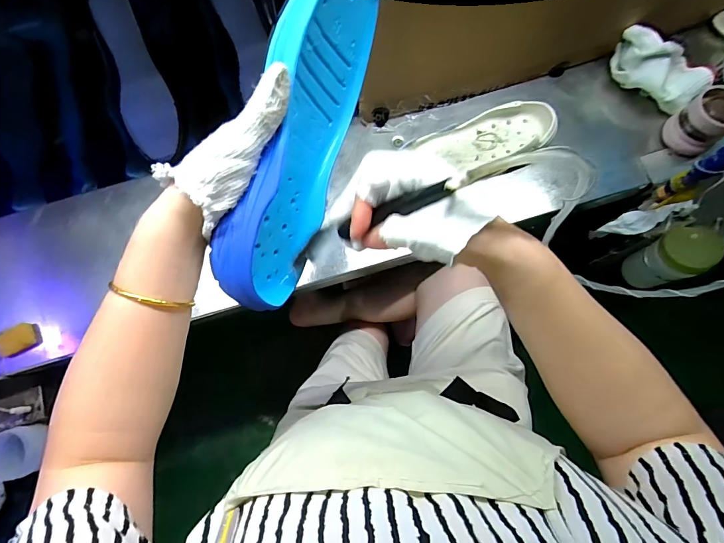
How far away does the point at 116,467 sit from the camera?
0.855 ft

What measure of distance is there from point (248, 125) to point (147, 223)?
0.101 meters

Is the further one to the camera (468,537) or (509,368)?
(509,368)

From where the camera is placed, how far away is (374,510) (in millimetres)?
182

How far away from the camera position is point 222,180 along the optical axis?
10.74 inches

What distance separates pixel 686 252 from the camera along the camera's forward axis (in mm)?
617

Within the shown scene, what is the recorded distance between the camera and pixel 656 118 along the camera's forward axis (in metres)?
0.608

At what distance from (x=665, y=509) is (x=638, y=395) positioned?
73mm

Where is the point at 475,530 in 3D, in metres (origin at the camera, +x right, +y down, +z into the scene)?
(0.053, 0.120, 0.172)

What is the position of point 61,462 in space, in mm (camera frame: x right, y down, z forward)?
(-206, 131, 250)

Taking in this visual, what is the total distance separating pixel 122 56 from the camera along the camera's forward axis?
59.9 centimetres

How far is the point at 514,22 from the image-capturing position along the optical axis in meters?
0.567

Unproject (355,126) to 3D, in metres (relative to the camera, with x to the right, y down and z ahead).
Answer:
(-0.012, -0.223, 0.611)

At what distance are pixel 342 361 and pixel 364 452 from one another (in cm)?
43.1

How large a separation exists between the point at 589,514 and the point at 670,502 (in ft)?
0.239

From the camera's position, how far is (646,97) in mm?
614

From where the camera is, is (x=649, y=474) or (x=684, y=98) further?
(x=684, y=98)

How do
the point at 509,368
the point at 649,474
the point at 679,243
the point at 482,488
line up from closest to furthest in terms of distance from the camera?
the point at 482,488
the point at 649,474
the point at 509,368
the point at 679,243

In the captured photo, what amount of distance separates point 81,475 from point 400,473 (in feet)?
0.698

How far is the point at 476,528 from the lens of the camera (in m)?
0.175

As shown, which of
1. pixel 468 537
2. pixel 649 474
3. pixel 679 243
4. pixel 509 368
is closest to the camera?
pixel 468 537

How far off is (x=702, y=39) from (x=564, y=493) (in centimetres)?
78.9

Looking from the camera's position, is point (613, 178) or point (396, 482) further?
point (613, 178)
